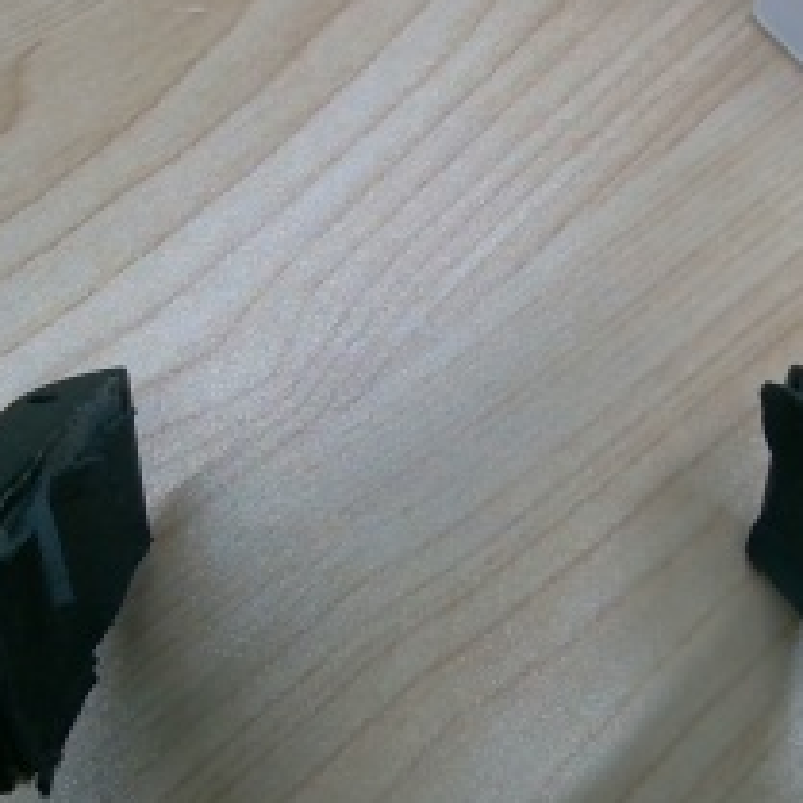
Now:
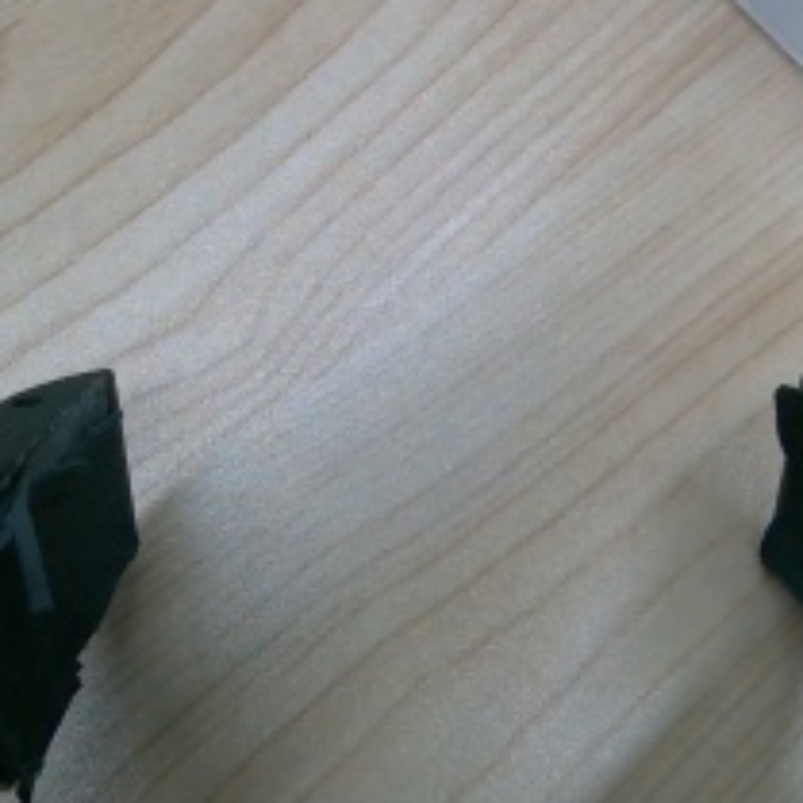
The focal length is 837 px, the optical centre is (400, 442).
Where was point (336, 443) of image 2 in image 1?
[366, 475]
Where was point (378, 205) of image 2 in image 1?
[405, 231]
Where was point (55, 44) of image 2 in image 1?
[77, 66]
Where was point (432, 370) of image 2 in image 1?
[462, 400]
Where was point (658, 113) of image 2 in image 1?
[685, 137]
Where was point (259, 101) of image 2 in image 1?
[283, 125]
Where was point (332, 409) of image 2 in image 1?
[361, 439]
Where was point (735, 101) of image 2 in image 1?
[762, 125]
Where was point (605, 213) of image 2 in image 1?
[633, 239]
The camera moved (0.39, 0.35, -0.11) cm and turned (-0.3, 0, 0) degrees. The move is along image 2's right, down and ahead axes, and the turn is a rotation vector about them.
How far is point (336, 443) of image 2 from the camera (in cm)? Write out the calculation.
Same point in image 1: (366, 475)
Lens distortion: small
With the camera's turn undone = (366, 475) rotated by (0.3, 0, 0) degrees = (366, 471)
Shift in x = 366 - 336 = 30 px
Pixels from centre = 366 - 400 = -34 px
Depth = (focal length × move right - pixels from centre × move ahead) / shift = (837 × 0.39 - (-34) × (-0.11)) / 30 = (326.43 - 3.74) / 30 = 322.69 / 30 = 10.8 cm
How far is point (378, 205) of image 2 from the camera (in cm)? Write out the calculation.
Same point in image 1: (405, 231)
Lens distortion: small
With the camera's turn undone = (405, 231) rotated by (0.3, 0, 0) degrees = (405, 226)
Shift in x = 405 - 378 = 27 px
Pixels from centre = 405 - 400 = 5 px
Depth = (focal length × move right - pixels from centre × move ahead) / shift = (837 × 0.39 - 5 × (-0.11)) / 27 = (326.43 - (-0.55)) / 27 = 326.98 / 27 = 12.1 cm
